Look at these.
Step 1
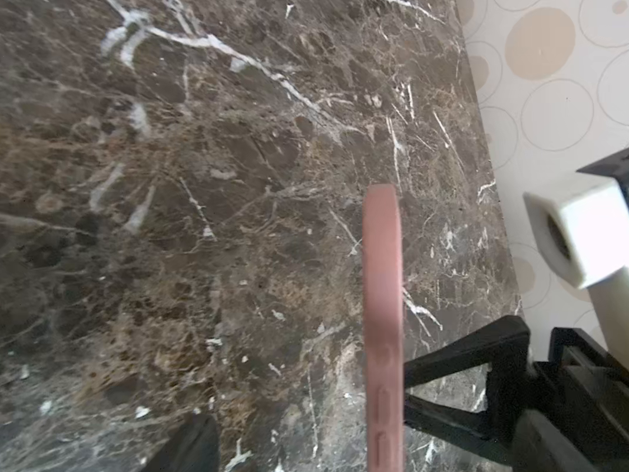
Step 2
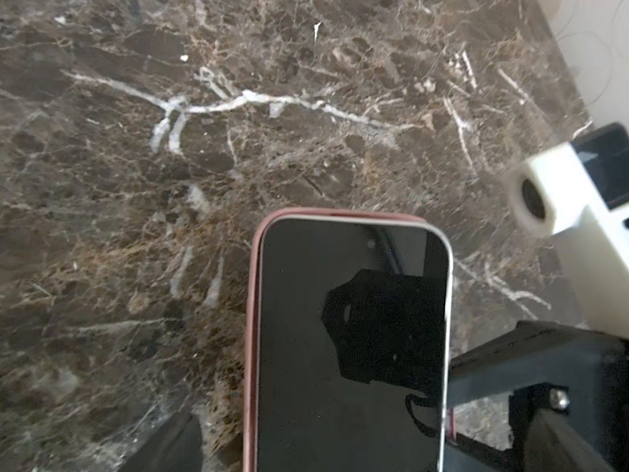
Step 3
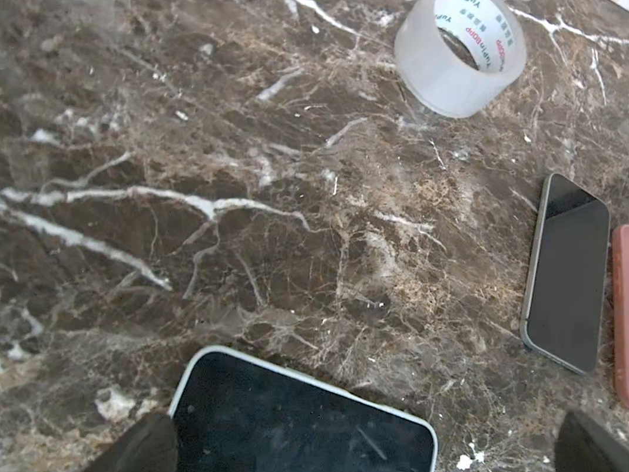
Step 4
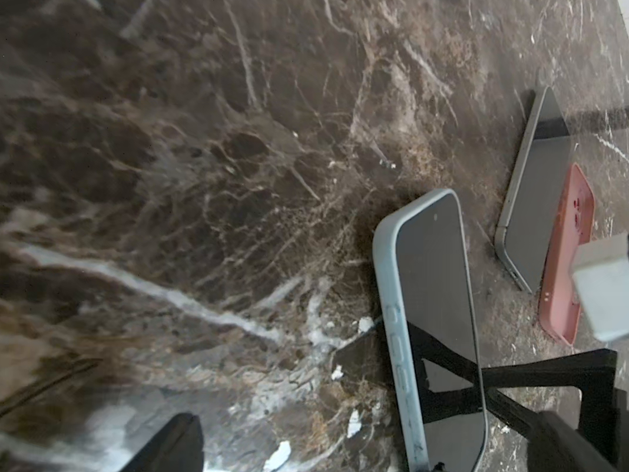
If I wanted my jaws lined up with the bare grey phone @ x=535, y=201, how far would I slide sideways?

14 cm right

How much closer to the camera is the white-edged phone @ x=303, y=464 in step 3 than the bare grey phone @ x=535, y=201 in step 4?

10 cm

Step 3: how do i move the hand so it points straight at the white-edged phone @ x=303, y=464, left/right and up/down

3 cm left, 11 cm down

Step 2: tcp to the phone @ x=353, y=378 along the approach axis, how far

4 cm

